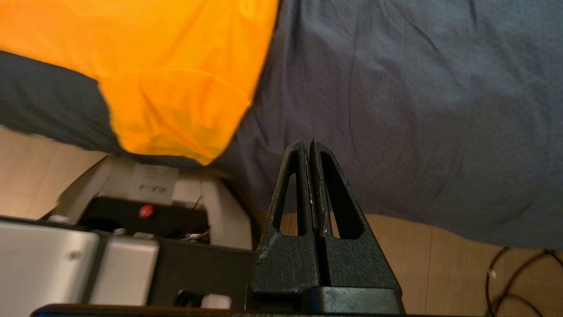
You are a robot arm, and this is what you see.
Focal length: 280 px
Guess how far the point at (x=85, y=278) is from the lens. 11.7 inches.
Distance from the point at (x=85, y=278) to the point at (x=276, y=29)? 13.2 inches.
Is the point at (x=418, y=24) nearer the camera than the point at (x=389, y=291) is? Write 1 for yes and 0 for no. 0
